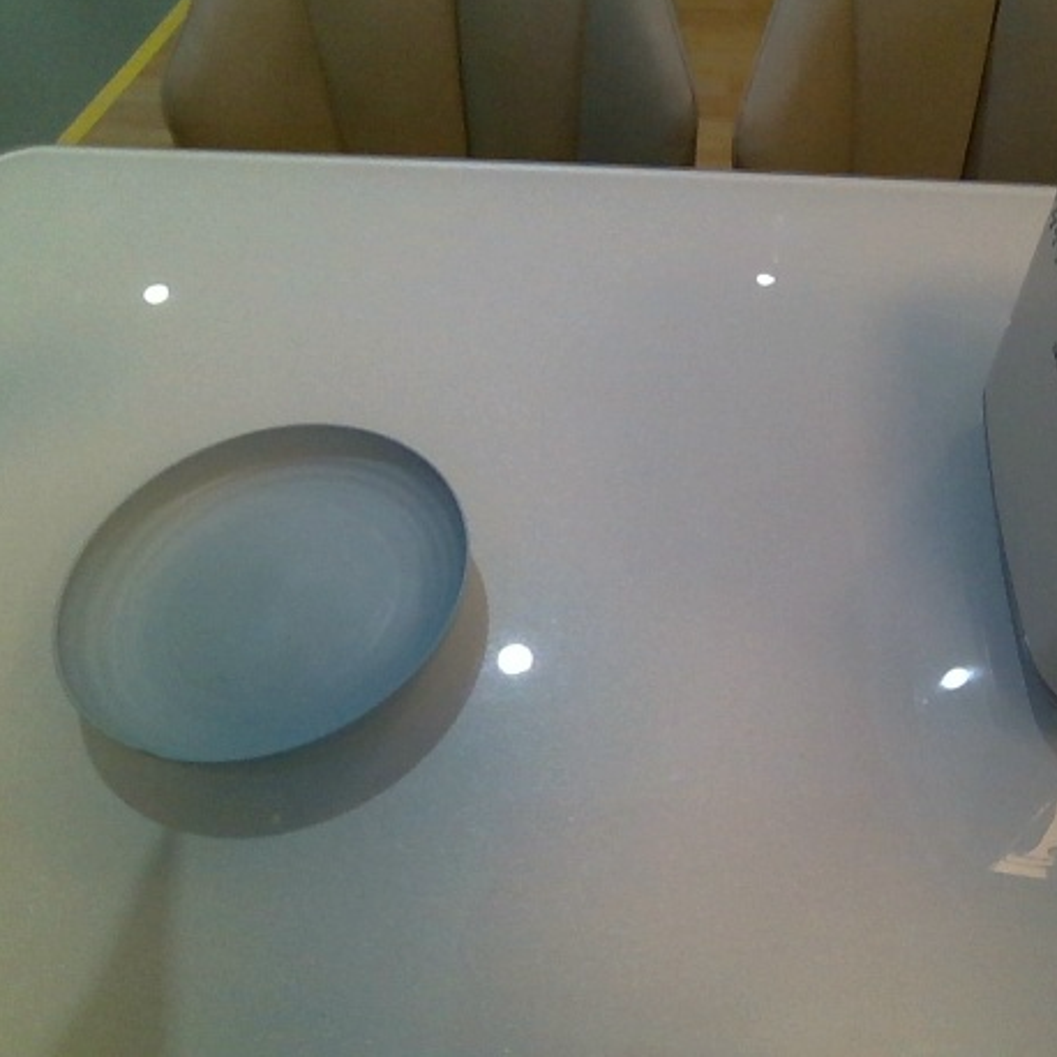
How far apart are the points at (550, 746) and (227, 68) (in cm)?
75.3
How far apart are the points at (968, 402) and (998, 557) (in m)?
0.125
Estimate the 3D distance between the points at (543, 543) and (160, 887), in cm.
23.4
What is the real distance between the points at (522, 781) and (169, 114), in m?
0.753
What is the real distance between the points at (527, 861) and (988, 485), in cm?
30.8
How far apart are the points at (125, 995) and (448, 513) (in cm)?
25.2
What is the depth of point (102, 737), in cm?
40.9
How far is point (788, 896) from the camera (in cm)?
40.3
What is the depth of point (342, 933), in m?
0.383
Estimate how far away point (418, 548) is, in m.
0.494
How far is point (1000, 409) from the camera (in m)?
0.529
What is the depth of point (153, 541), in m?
0.489
